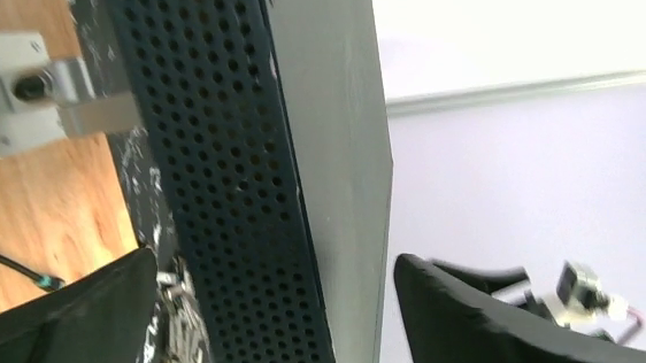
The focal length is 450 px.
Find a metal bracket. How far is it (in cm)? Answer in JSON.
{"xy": [37, 100], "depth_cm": 36.8}
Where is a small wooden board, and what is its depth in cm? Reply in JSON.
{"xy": [46, 207], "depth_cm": 41.7}
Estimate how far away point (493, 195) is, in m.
0.956
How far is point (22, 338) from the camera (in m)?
0.073
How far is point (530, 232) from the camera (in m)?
0.928
